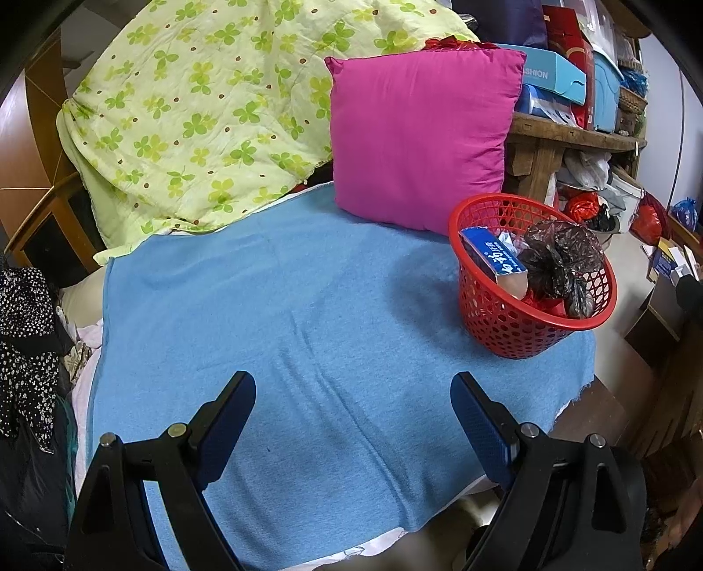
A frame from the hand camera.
Q1. Depth to the surface at 366,434, please. Measure in cm.
A1. 27.9 centimetres

Q2. distance camera the surface at 357,363
Measure in cm.
A2. 34.0 centimetres

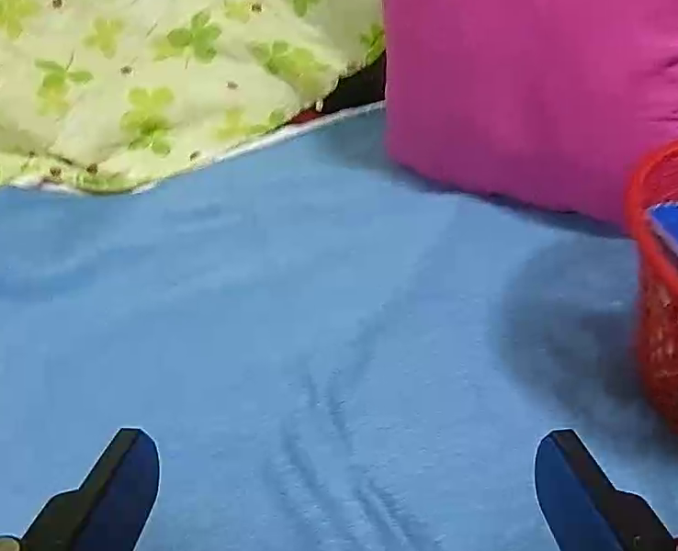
Q3. Depth to the surface at 58,520, please. Measure in cm.
A3. 7.9 centimetres

Q4. distance camera the surface at 8,191
Measure in cm.
A4. 68.0 centimetres

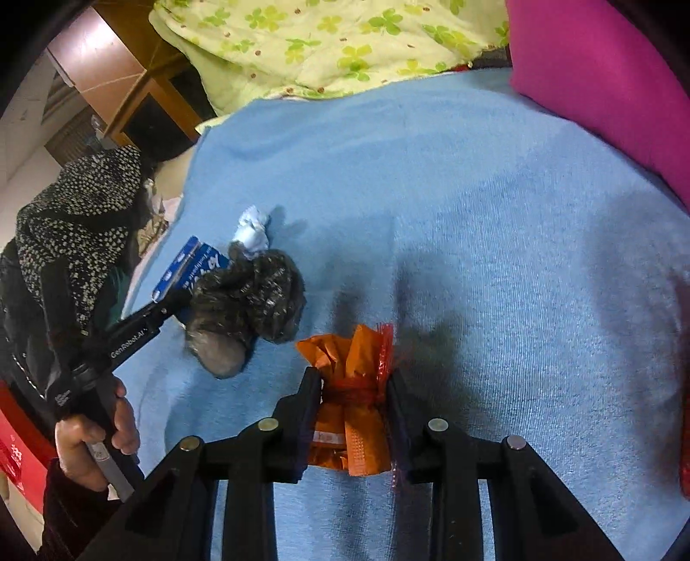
Q5. Depth to the surface at 161,232, please. Measure in cm.
A5. 54.4 centimetres

Q6. distance camera the surface at 427,274
Measure in cm.
A6. 15.9 centimetres

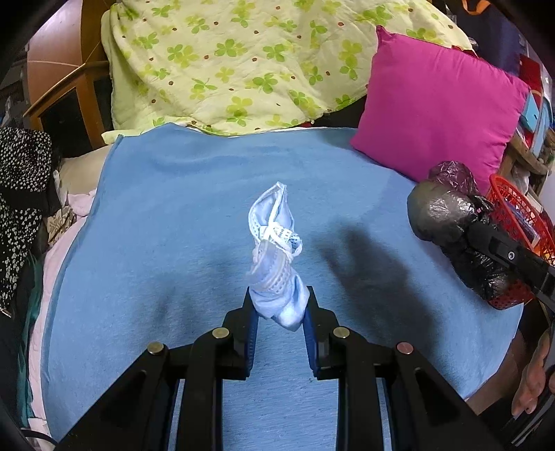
Q7. Depth to the surface at 179,147, please. Measure in cm.
A7. 47.6 centimetres

Q8. distance camera the surface at 185,245
Measure in cm.
A8. 29.4 centimetres

